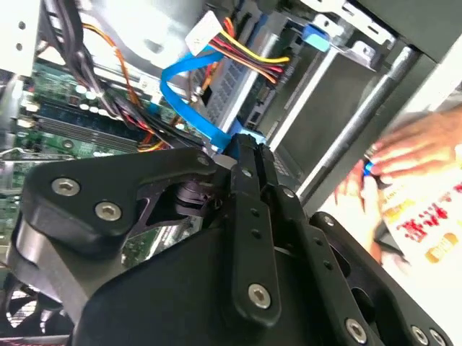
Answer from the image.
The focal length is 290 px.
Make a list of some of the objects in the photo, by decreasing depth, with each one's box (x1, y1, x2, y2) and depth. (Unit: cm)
1. black cooling fan: [0, 274, 74, 340], 29.9 cm
2. green circuit board: [0, 63, 176, 267], 27.5 cm
3. black cable bundle: [40, 0, 202, 147], 17.4 cm
4. multicolored wire bundle: [209, 17, 289, 84], 16.9 cm

